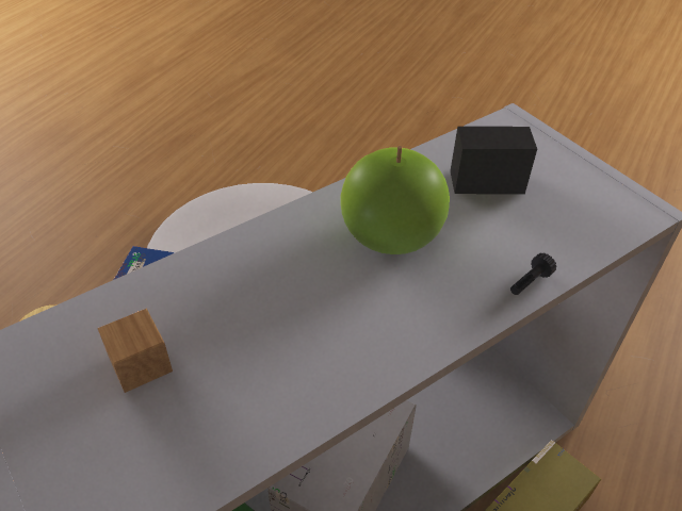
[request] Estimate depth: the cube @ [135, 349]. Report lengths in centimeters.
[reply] Depth: 33.5cm.
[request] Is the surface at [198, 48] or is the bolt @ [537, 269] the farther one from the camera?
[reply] The surface at [198, 48].
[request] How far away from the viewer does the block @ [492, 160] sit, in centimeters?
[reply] 44.0cm from the camera.
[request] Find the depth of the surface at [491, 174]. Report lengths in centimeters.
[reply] About 44.9cm from the camera.
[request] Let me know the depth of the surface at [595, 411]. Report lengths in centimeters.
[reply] Close to 65.2cm.
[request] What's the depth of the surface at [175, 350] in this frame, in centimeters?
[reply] I'd estimate 36.6cm.
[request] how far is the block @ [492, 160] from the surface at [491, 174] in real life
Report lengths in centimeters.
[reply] Looks like 1.2cm.
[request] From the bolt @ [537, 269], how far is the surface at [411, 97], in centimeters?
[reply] That's roughly 67.4cm.
